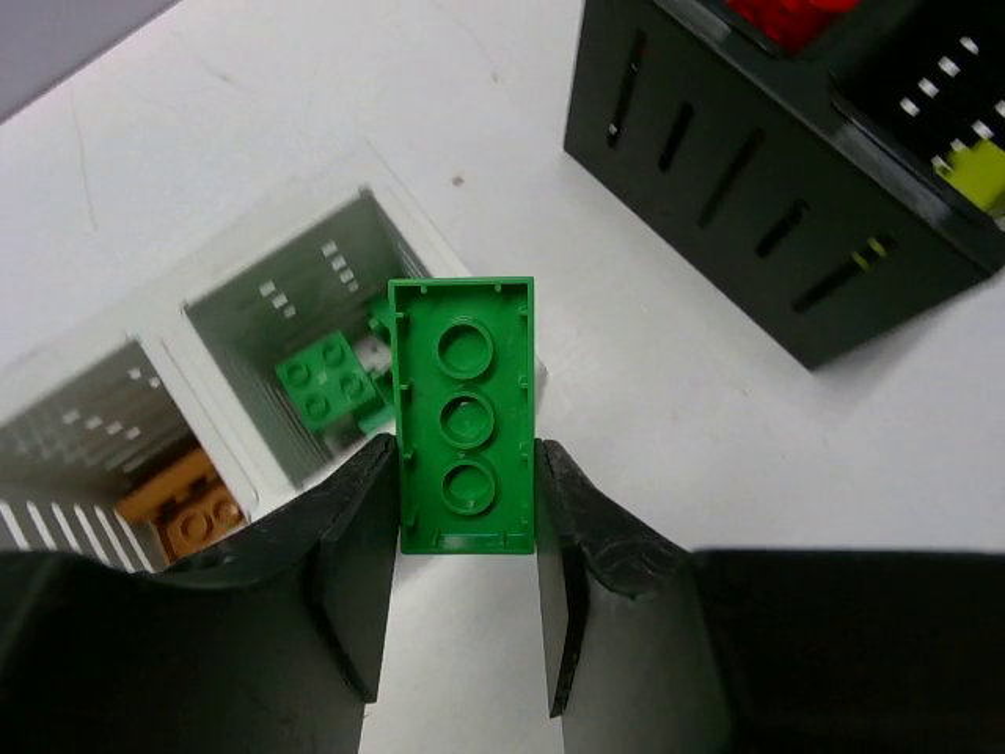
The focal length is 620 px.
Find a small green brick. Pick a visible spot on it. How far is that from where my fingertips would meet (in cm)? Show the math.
Where the fingertips would meet: pixel (468, 452), depth: about 14.9 cm
Small green brick: pixel (462, 333), depth: about 14.0 cm
Ahead = object depth - fingertip depth = 14.0 - 14.9 = -0.9 cm
Right of the fingertips: about -0.1 cm
Down from the fingertips: about -2.8 cm
Straight-line distance = sqrt(ahead^2 + right^2 + down^2) = sqrt((-0.9)^2 + (-0.1)^2 + (-2.8)^2) = 2.9 cm
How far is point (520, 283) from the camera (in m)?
0.135
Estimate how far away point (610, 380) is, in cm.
32.9
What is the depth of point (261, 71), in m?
0.376
